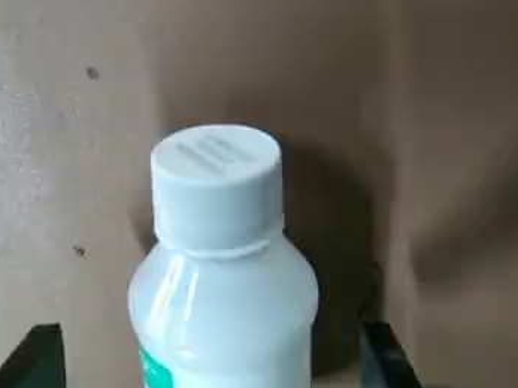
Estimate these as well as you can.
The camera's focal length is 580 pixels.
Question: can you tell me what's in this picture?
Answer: a bottle with a wide screw cap and a bit of green on its label stands against a plain backdrop, with dark gripper tips at the lower edges.

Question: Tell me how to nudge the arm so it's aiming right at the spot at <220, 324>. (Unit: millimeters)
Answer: To center the spot at <220, 324> on the tool axis, the gripper moves 3 mm right and 17 mm up.

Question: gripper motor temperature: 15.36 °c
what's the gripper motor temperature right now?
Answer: the gripper motor is at 15.36 °c.

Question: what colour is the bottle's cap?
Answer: the cap is white.

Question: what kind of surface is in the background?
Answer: a plain brownish surface

